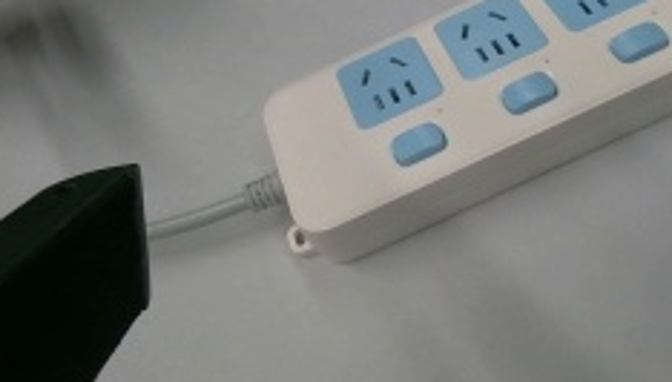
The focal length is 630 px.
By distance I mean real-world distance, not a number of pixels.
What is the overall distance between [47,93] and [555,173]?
27.6 centimetres

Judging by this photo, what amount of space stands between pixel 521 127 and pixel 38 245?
16.6cm

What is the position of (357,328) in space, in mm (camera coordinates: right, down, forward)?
(8, 48, 223)

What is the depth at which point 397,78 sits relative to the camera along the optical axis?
23.3cm

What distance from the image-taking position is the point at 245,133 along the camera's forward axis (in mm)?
286

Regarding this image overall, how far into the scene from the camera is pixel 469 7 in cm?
24.0

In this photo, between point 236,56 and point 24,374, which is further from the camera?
point 236,56

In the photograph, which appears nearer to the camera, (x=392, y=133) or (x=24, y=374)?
(x=24, y=374)

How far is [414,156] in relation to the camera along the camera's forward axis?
0.21 metres

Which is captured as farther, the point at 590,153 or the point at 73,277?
the point at 590,153

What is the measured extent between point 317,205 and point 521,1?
0.366ft

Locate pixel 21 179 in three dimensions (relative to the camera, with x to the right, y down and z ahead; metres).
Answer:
(-0.156, -0.007, 0.322)

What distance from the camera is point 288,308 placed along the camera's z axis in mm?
236

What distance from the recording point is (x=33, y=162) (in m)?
0.33

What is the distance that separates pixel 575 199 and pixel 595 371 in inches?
2.34

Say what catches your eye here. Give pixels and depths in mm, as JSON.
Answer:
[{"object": "strip", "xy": [498, 90], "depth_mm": 216}]

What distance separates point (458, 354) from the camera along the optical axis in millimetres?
207

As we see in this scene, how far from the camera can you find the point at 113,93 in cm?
33.3
